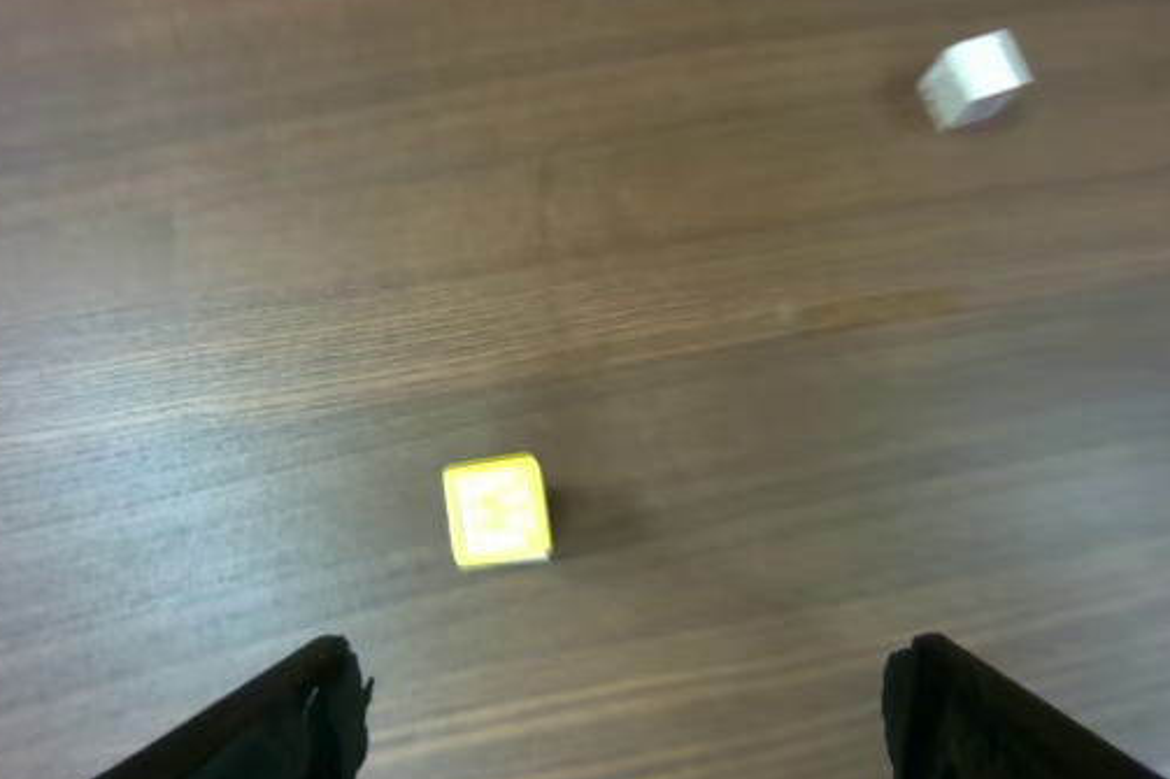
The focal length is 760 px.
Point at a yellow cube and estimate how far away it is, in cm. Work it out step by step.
Pixel: (491, 487)
Endpoints: (491, 459), (504, 563)
Size in the image = √((504 − 491)² + (563 − 459)²) = 105 px
Actual size ≈ 3.2 cm
Distance from the camera = focal length × actual size / size in the image = 760 × 3.2 / 105 = 23.2 cm
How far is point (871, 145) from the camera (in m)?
0.377
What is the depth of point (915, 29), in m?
0.394
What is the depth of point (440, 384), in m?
0.331
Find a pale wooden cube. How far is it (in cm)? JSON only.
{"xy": [978, 73], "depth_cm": 35.9}
